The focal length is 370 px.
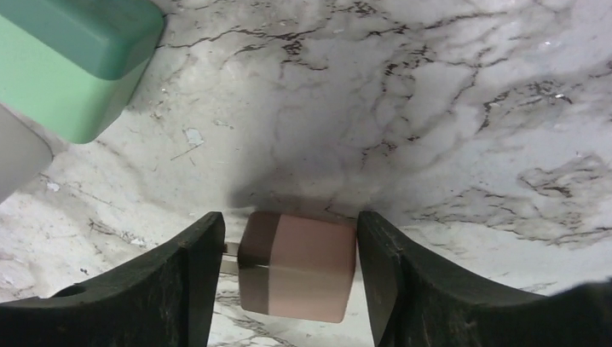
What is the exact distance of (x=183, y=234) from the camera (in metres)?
0.115

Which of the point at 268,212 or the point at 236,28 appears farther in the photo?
the point at 268,212

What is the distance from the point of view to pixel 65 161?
6.22 inches

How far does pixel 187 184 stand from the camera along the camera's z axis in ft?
0.508

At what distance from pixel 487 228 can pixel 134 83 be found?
0.138 meters

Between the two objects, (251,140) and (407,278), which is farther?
(251,140)

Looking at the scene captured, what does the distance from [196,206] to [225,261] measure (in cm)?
3.7

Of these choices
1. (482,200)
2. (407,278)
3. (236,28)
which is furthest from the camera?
(482,200)

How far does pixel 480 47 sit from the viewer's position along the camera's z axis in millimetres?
103

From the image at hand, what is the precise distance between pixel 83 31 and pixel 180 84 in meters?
0.038

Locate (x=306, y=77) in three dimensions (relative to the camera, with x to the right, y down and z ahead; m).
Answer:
(0.000, -0.030, 0.117)

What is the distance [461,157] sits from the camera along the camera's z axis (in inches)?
4.95

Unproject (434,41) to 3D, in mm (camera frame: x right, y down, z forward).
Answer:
(36, -37, 104)

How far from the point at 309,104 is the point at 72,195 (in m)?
0.124

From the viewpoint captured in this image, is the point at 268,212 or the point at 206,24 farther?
the point at 268,212

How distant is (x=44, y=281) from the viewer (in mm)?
226

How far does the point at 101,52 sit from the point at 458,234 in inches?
5.40

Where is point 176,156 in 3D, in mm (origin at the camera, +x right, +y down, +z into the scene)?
(-51, -7, 146)

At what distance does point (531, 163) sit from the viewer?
0.123 metres

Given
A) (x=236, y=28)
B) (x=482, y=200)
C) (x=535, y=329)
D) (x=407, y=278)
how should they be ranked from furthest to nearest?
(x=482, y=200)
(x=236, y=28)
(x=407, y=278)
(x=535, y=329)

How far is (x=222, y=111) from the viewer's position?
13.0 centimetres

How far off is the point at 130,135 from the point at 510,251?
0.158 metres

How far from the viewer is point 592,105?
0.353ft
